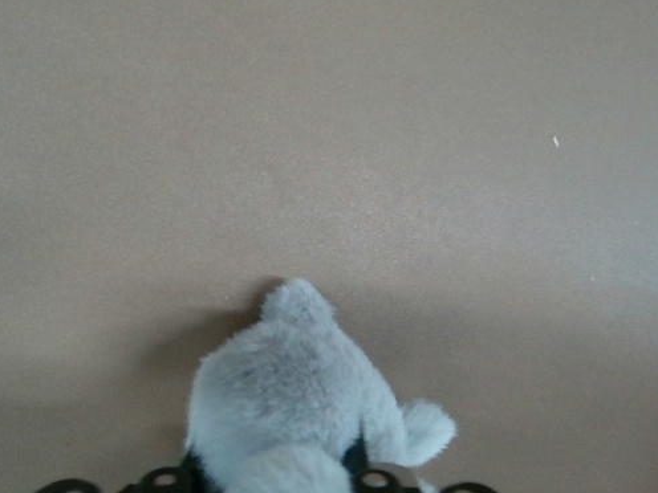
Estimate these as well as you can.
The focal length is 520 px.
Give the depth of the grey plush toy @ (284, 407) relative to the camera.
0.129 m from the camera.

Give the depth of pixel (480, 400) relative to the camera.
0.221 m from the camera.

Give the depth of pixel (547, 171) relative to the camera.
0.227 m from the camera.

Give the depth of pixel (321, 153) relative to the camera.
0.187 m from the camera.

